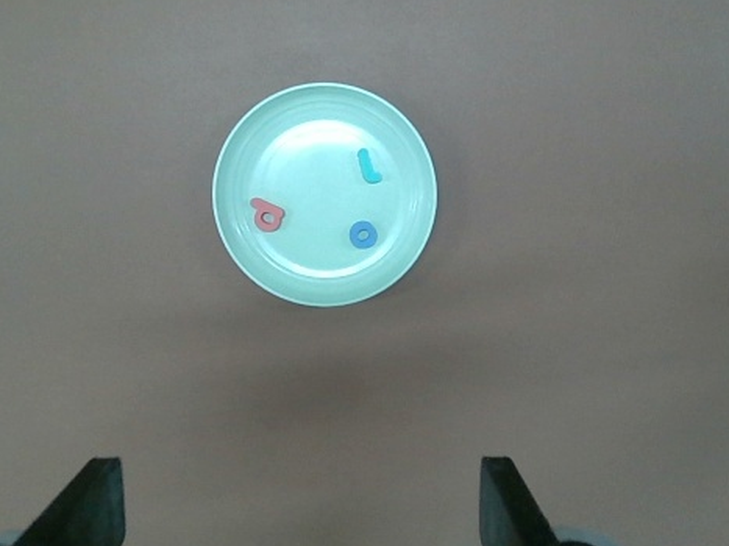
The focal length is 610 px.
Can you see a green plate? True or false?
True.

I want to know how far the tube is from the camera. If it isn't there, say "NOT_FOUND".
NOT_FOUND

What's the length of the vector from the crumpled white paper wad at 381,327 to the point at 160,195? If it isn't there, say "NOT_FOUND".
NOT_FOUND

